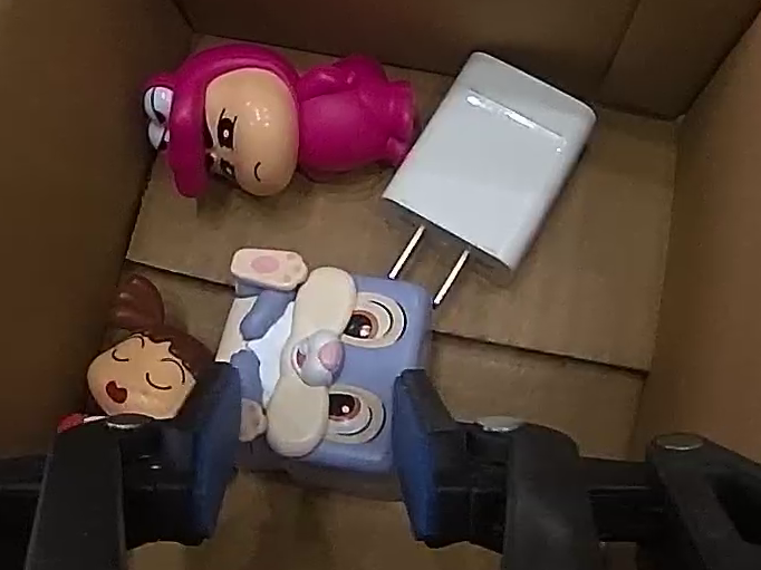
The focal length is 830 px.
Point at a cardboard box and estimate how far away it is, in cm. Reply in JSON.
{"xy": [718, 166], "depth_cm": 17.8}
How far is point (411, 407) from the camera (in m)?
0.120
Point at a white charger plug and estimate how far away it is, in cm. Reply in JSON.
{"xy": [489, 172], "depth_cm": 20.1}
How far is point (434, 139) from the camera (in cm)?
20.5
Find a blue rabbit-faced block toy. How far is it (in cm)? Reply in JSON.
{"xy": [349, 367], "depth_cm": 17.6}
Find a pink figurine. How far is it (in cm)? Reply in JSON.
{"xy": [271, 127], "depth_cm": 19.9}
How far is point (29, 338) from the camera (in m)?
0.176
